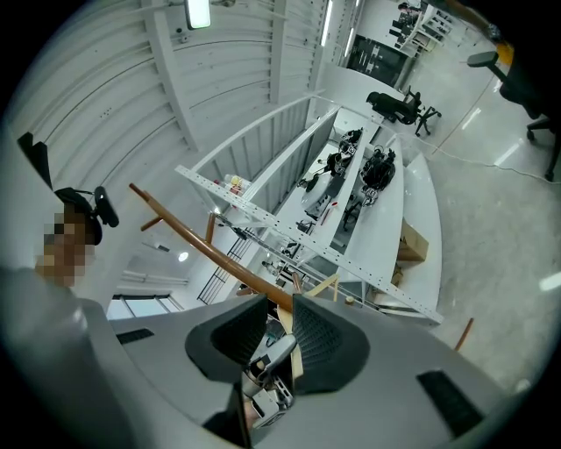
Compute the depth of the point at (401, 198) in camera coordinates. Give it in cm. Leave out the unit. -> 72
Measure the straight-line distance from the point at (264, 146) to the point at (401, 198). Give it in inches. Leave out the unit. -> 53
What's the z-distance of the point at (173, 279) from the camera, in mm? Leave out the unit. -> 4633
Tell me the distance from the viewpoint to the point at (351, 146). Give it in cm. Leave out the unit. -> 106
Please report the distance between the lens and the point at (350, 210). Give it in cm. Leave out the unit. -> 265
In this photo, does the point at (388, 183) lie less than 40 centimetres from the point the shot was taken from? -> no
